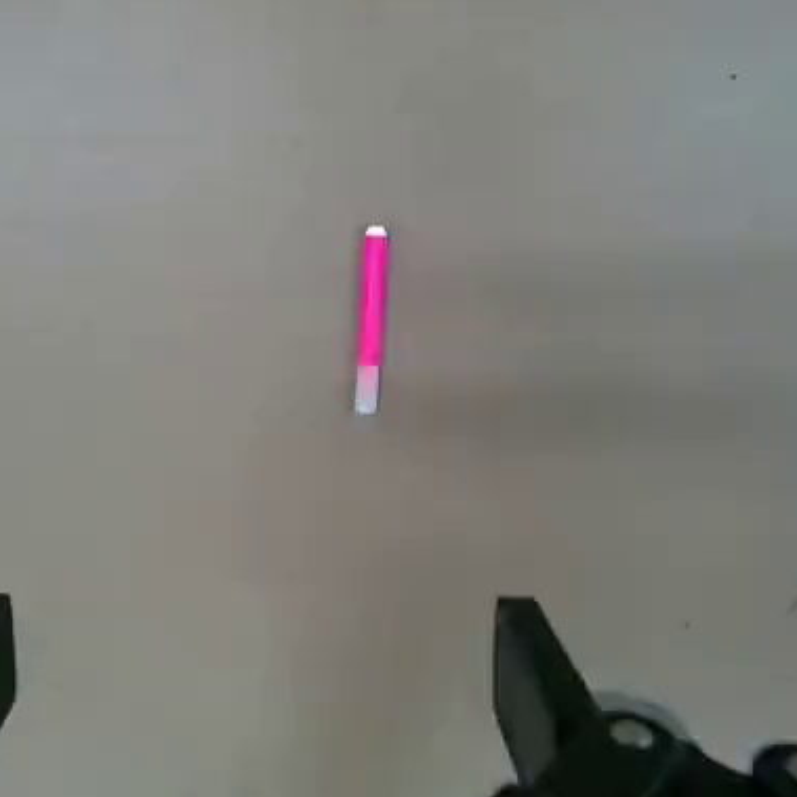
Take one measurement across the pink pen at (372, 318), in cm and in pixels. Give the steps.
Real size: about 13.4 cm
Opposite edges: (366, 413), (378, 226)
Apparent size = sqrt((378 - 366)^2 + (413 - 226)^2) = 187 px
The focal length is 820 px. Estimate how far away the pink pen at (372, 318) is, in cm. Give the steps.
Distance from the camera = focal length * real size / apparent size = 820 * 13.4 / 187 = 58.8 cm
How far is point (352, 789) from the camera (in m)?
0.662
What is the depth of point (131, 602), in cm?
63.2
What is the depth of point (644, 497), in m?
0.610
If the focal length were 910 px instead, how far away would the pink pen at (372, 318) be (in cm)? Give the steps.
Distance from the camera = focal length * real size / apparent size = 910 * 13.4 / 187 = 65.2 cm
